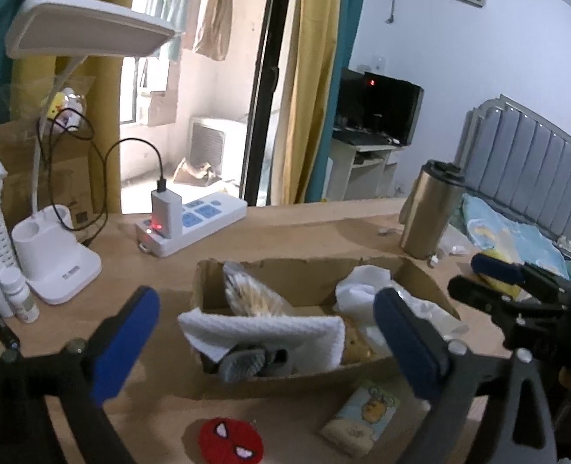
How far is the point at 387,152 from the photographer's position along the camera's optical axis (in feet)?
5.32

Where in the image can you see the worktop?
(310, 226)

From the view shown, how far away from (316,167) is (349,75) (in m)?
0.78

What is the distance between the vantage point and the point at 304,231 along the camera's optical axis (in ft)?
1.55

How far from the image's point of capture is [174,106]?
207.1cm

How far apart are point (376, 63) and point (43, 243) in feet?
7.23

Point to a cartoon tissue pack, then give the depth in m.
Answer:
(362, 420), 0.180 m

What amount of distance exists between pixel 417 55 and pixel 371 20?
47.9 cm

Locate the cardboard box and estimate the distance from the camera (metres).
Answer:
(310, 278), 0.296 metres

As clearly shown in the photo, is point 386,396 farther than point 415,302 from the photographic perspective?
No

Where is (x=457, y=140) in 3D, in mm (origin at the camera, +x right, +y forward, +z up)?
(1367, 1728, 683)

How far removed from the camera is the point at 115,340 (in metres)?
0.07

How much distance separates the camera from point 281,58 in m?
1.11

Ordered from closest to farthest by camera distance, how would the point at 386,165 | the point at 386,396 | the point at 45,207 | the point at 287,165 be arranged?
the point at 386,396 → the point at 45,207 → the point at 287,165 → the point at 386,165

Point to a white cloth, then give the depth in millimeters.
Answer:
[266,329], 166 millimeters

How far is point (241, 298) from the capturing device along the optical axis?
0.24 meters

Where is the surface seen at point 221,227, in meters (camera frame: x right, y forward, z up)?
(-0.104, 0.431, 0.006)

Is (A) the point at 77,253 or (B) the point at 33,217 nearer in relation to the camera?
(B) the point at 33,217

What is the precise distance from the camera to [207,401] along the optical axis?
197 mm

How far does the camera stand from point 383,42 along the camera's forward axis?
166.2 centimetres

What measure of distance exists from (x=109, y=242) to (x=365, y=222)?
1.548ft
